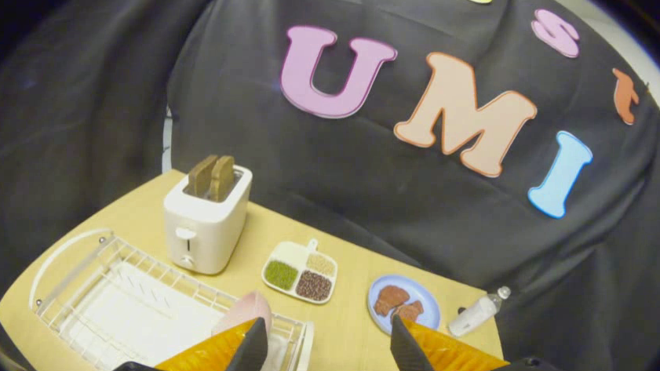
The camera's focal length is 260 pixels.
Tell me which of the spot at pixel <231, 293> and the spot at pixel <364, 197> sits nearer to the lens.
the spot at pixel <231, 293>
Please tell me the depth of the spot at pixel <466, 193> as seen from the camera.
0.74 meters
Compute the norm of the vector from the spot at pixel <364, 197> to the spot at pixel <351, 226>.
0.14 meters
